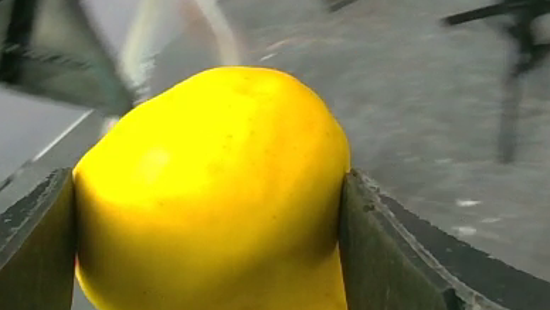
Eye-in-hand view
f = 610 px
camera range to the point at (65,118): 87.5 cm
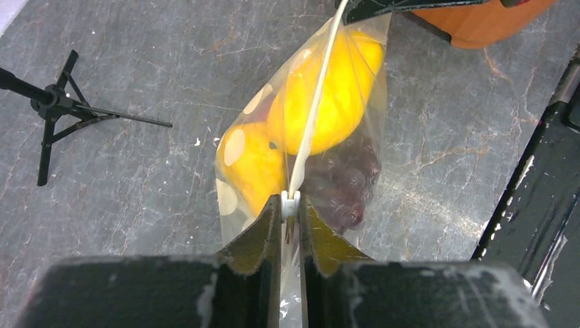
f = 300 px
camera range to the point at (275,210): 11.8 cm
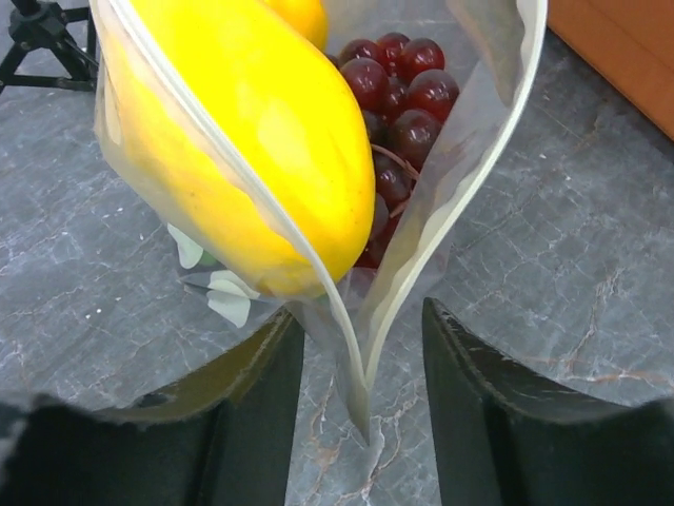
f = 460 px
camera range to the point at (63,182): 35.8 cm
